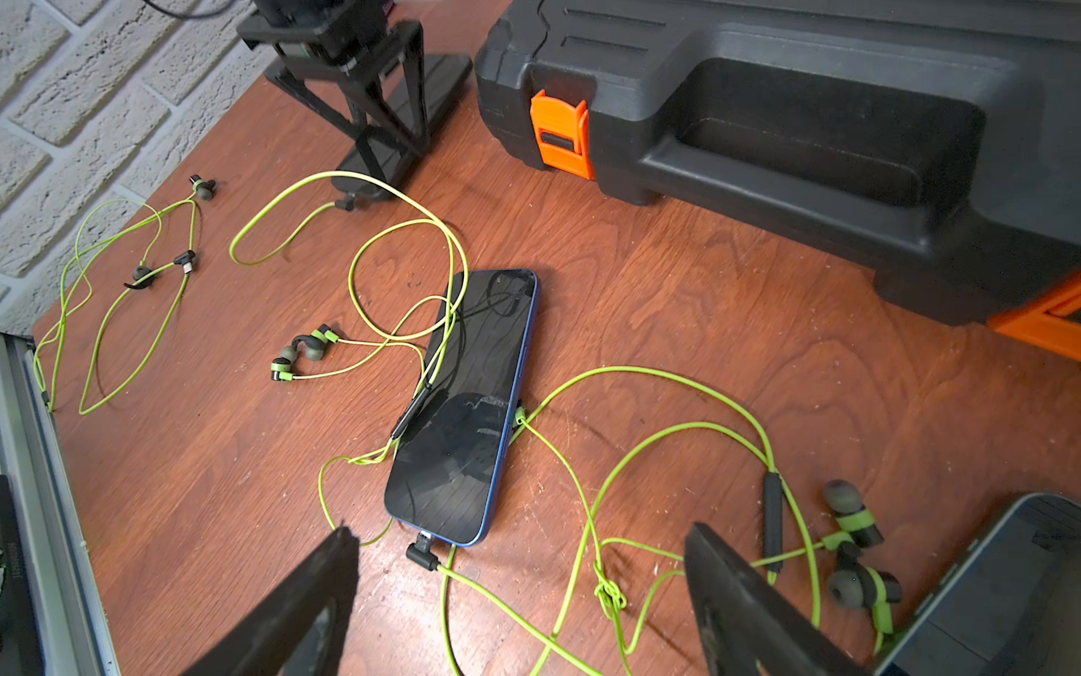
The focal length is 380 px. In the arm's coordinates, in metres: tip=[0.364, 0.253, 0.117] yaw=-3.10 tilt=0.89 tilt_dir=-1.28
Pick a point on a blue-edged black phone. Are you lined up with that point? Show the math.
Blue-edged black phone: pixel (468, 409)
Where the gripper would land, going straight down: (586, 525)
Error right in the picture ≈ -0.060 m
Error up in the picture ≈ 0.054 m
Picture right, in the arm's axes = (cos(yaw), sin(yaw)) = (cos(-3.10), sin(-3.10)) = (-0.999, -0.042)
Picture up, in the arm's axes = (-sin(yaw), cos(yaw)) = (0.042, -0.999)
Move = error right · picture right + error up · picture up = -0.060 · (-0.999, -0.042) + 0.054 · (0.042, -0.999) = (0.062, -0.051) m
New position = tip + move = (0.364, 0.253) + (0.062, -0.051) = (0.426, 0.202) m
Length of the move = √(0.062² + (-0.051)²) = 0.080 m
Lined up (within 0.02 m)? 0.080 ≥ 0.02, so no
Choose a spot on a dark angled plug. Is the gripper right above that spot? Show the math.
Dark angled plug: pixel (423, 553)
Where the gripper would land, going straight down: (586, 525)
Error right in the picture ≈ -0.083 m
Error up in the picture ≈ -0.013 m
Picture right, in the arm's axes = (cos(yaw), sin(yaw)) = (cos(-3.10), sin(-3.10)) = (-0.999, -0.042)
Picture up, in the arm's axes = (-sin(yaw), cos(yaw)) = (0.042, -0.999)
Move = error right · picture right + error up · picture up = -0.083 · (-0.999, -0.042) + (-0.013) · (0.042, -0.999) = (0.082, 0.016) m
New position = tip + move = (0.364, 0.253) + (0.082, 0.016) = (0.446, 0.269) m
Length of the move = √(0.082² + 0.016²) = 0.084 m
Lined up (within 0.02 m)? 0.084 ≥ 0.02, so no
